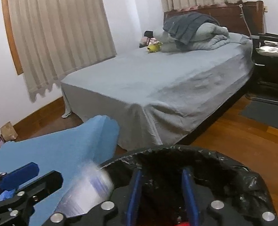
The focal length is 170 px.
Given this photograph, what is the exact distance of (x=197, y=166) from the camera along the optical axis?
0.293m

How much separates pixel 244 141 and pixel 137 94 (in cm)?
74.6

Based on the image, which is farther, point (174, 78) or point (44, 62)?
point (44, 62)

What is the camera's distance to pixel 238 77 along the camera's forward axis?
1280 mm

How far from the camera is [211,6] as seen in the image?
201.0cm

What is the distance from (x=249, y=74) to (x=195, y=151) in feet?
5.143

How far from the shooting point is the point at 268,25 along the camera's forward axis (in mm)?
1529

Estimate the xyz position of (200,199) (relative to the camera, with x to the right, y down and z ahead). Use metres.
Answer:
(0.033, 0.048, 0.083)

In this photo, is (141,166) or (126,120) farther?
(126,120)

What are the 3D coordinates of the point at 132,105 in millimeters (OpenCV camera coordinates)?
(-31, -32, 799)

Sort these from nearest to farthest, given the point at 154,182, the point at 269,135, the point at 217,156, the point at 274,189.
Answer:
1. the point at 217,156
2. the point at 154,182
3. the point at 274,189
4. the point at 269,135

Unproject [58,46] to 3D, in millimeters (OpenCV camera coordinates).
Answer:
(-1239, -1011, 2252)

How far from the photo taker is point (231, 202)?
19.5 centimetres

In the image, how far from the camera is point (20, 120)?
2178 mm

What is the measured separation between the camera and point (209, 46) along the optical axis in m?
1.434

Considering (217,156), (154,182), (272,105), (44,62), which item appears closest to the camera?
(217,156)

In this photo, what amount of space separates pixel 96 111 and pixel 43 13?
1971mm

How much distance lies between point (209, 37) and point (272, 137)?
43.55 inches

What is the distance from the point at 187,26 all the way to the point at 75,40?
5.762 feet

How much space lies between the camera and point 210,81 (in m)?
1.049

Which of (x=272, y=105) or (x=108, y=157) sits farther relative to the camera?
(x=272, y=105)

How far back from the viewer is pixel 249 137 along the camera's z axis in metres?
0.968

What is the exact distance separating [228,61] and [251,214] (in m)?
1.292
